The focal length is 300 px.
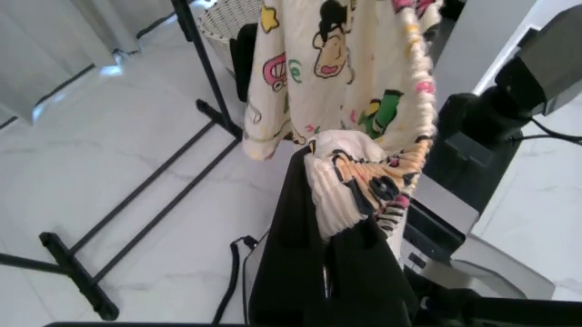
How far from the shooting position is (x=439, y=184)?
1.676ft

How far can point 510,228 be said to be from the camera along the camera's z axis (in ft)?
3.001

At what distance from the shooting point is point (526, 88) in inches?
16.13

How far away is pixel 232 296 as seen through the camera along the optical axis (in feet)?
2.901

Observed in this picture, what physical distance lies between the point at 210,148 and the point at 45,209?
63.2 cm

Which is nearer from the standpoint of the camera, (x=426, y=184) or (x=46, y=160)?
(x=426, y=184)

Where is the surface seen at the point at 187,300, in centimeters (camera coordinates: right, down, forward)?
(-31.2, 41.3, 89.5)

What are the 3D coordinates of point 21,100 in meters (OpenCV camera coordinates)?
(-1.132, -0.272, 1.228)

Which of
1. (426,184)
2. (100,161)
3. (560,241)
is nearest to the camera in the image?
(426,184)

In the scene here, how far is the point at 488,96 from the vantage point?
0.483 meters

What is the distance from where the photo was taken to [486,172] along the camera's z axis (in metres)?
0.512

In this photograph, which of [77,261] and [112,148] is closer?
[77,261]

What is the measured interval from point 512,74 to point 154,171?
3.604 feet

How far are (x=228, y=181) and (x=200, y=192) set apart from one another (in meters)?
0.107

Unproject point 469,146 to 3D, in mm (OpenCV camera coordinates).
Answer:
(320, -32, 525)

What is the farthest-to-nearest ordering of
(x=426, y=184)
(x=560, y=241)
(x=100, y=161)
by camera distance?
(x=100, y=161)
(x=560, y=241)
(x=426, y=184)

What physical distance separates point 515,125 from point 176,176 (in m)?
1.011

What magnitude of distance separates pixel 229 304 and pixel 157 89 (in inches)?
38.14

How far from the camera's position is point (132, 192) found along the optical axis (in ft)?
3.546

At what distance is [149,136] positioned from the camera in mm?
1196

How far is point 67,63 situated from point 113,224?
0.821 meters

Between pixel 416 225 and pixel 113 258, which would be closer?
pixel 416 225

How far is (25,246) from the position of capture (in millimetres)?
1007
